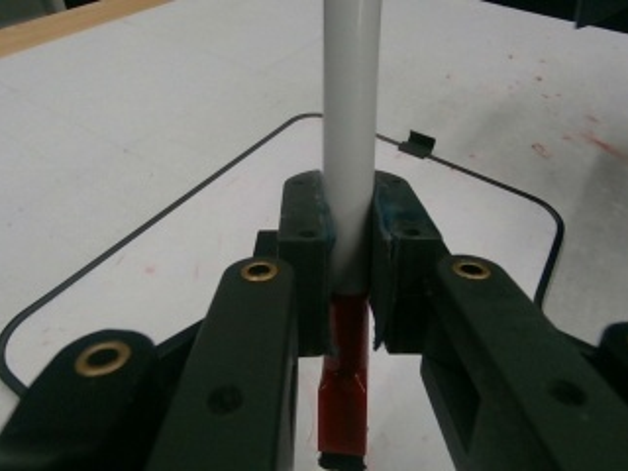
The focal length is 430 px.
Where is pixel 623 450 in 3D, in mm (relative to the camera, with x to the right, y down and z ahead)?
(32, 22, 43)

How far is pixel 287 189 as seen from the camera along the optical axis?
0.334 feet

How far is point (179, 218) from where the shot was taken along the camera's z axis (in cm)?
19.7

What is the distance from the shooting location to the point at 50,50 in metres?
0.314

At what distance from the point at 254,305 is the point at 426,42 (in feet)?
1.200

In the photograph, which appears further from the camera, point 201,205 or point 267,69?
point 267,69

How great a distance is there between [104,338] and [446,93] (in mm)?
295

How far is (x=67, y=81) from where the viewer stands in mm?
284

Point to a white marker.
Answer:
[352,148]

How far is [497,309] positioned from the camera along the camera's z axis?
65 millimetres

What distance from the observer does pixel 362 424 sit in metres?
0.099

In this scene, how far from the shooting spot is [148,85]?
287mm

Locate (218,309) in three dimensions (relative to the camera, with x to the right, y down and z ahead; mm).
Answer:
(-15, 11, 66)

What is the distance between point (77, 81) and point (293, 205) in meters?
0.264

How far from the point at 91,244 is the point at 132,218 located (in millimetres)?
21

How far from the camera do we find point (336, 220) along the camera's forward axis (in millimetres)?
96

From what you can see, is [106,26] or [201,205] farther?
[106,26]

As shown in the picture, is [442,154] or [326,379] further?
[442,154]
